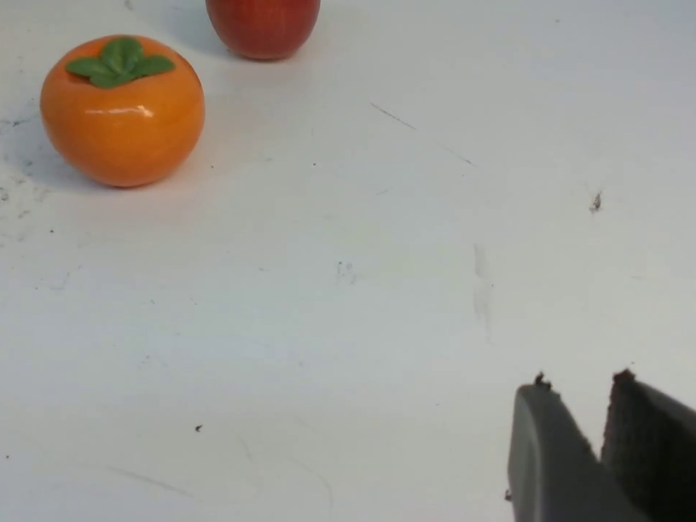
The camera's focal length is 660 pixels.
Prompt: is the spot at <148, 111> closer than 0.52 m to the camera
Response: yes

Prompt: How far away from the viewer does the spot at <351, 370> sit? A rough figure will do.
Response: 0.27 m

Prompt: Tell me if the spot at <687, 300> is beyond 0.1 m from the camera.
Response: yes

